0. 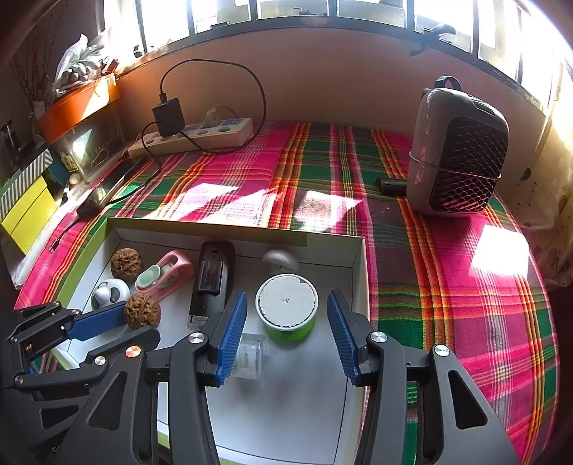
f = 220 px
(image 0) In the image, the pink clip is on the left.
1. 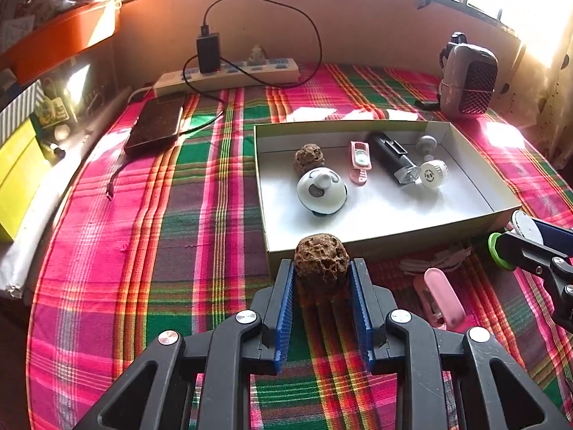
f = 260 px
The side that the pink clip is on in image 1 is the right.
